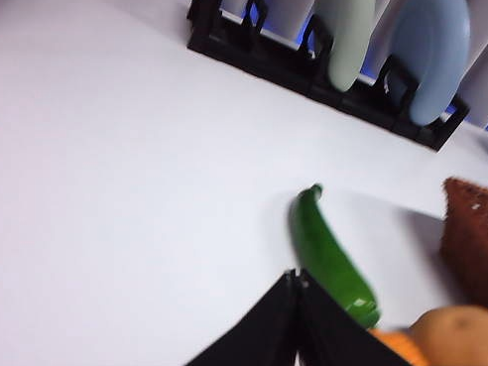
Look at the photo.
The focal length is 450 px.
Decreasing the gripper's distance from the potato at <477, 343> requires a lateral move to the right.
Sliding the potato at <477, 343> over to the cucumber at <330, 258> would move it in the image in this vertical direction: up.
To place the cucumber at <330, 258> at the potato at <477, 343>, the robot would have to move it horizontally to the right in the image.
